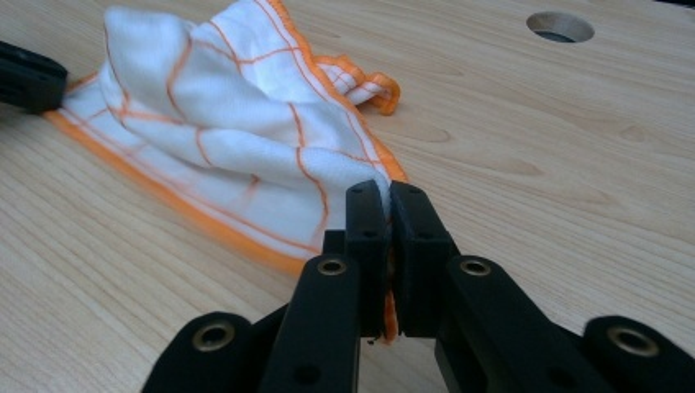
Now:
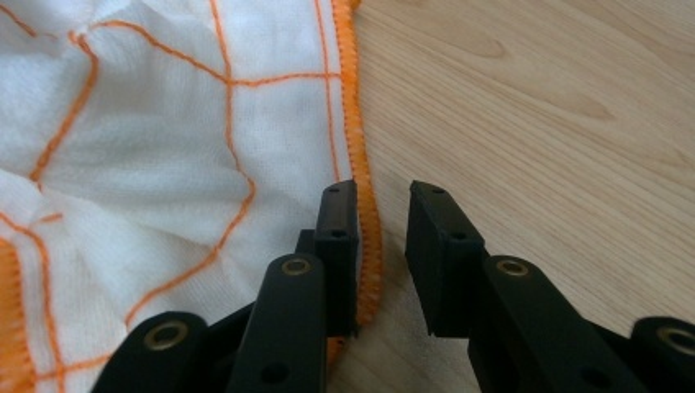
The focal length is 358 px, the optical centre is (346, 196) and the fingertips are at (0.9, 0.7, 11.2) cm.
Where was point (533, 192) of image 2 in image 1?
[480, 235]
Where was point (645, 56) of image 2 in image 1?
[564, 126]
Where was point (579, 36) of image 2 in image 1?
[509, 119]
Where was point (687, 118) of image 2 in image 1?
[606, 167]
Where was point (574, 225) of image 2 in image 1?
[516, 256]
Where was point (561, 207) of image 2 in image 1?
[504, 243]
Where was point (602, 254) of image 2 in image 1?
[543, 277]
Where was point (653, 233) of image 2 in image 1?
[586, 257]
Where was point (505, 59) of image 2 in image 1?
[451, 142]
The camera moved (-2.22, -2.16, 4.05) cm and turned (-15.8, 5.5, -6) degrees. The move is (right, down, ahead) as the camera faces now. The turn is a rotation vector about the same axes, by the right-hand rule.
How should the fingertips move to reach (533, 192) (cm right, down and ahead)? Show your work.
In image 1: (480, 235)
Lens distortion: small
With the camera's turn undone = (480, 235) rotated by (15.8, -5.5, 6) degrees = (443, 148)
Disparity in x = 443 - 533 = -90 px
Pixels from centre = 443 - 346 = 97 px
Depth = (focal length * move right - pixels from centre * move ahead) / disparity = (358 * (-2.22) - 97 * 4.05) / (-90) = (-794.76 - 392.85) / (-90) = -1187.61 / (-90) = 13.2 cm
Right of the camera = (x - centre x) * depth / focal length = (533 - 346) * 13.2 / 358 = 6.9 cm
Down from the camera = (y - centre y) * depth / focal length = (192 - 196) * 13.2 / 358 = -0.1 cm
Offset = (right, down, depth) - fingertips = (6.9, -0.1, 13.2) - (0.9, 0.7, 11.2) = (6.0, -0.8, 2.0) cm
Would closing now pinch that exact spot? no
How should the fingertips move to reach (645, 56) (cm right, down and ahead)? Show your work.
In image 1: (564, 126)
Lens distortion: small
With the camera's turn undone = (564, 126) rotated by (15.8, -5.5, 6) degrees = (547, 45)
Disparity in x = 547 - 645 = -98 px
Pixels from centre = 547 - 346 = 201 px
Depth = (focal length * move right - pixels from centre * move ahead) / disparity = (358 * (-2.22) - 201 * 4.05) / (-98) = (-794.76 - 814.05) / (-98) = -1608.81 / (-98) = 16.4 cm
Right of the camera = (x - centre x) * depth / focal length = (645 - 346) * 16.4 / 358 = 13.7 cm
Down from the camera = (y - centre y) * depth / focal length = (56 - 196) * 16.4 / 358 = -6.4 cm
Offset = (right, down, depth) - fingertips = (13.7, -6.4, 16.4) - (0.9, 0.7, 11.2) = (12.8, -7.1, 5.2) cm
Would closing now pinch that exact spot? no
